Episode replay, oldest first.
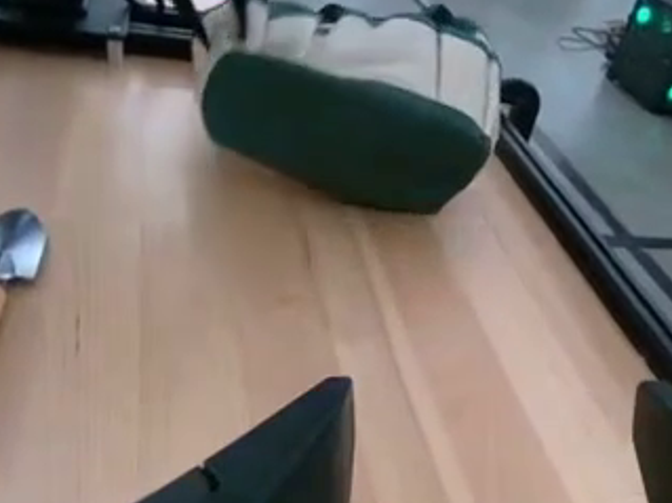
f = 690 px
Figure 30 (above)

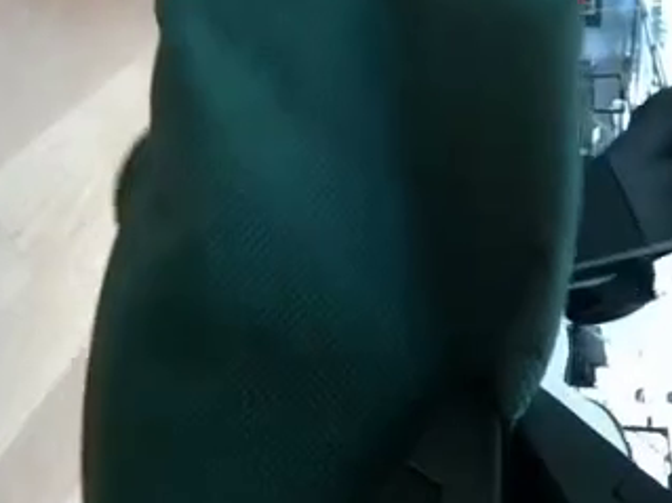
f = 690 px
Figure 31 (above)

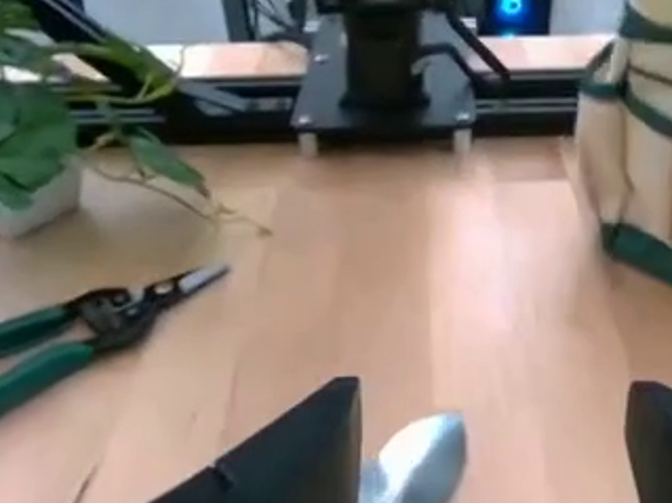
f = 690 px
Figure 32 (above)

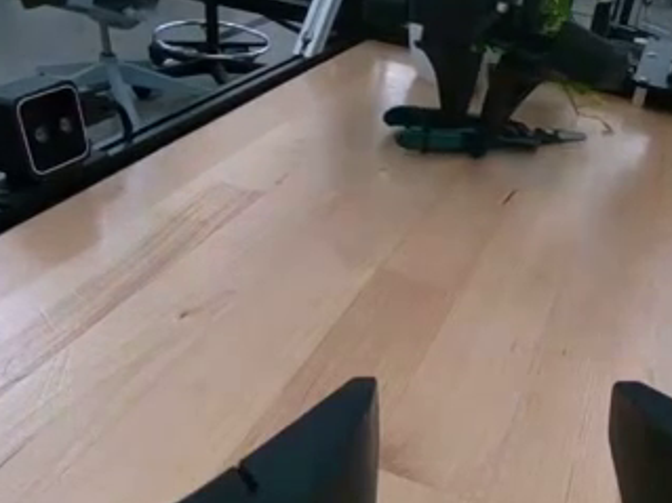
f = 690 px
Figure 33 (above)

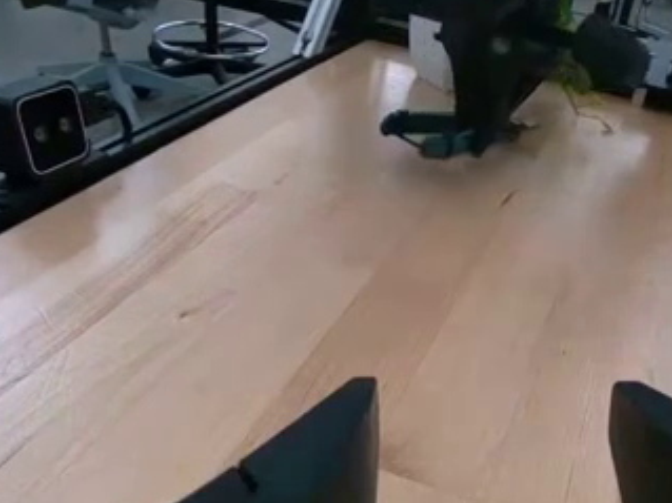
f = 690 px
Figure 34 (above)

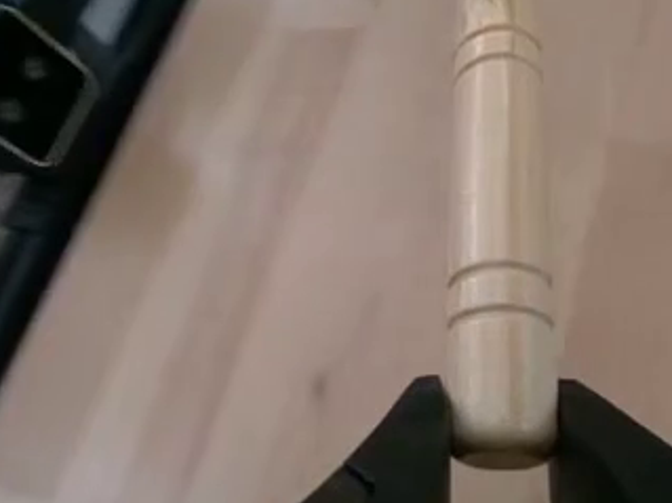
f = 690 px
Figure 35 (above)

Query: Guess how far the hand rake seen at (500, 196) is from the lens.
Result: About 10.6 cm
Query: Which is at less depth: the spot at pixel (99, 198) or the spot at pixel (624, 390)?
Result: The spot at pixel (624, 390)
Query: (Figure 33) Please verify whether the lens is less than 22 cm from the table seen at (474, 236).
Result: No
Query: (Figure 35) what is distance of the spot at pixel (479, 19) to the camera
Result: About 12.6 cm
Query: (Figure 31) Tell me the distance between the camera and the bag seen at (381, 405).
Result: About 10.3 cm
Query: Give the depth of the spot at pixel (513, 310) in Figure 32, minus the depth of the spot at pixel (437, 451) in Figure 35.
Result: 26.1 cm
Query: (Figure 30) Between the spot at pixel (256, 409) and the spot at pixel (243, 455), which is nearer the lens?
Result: The spot at pixel (243, 455)
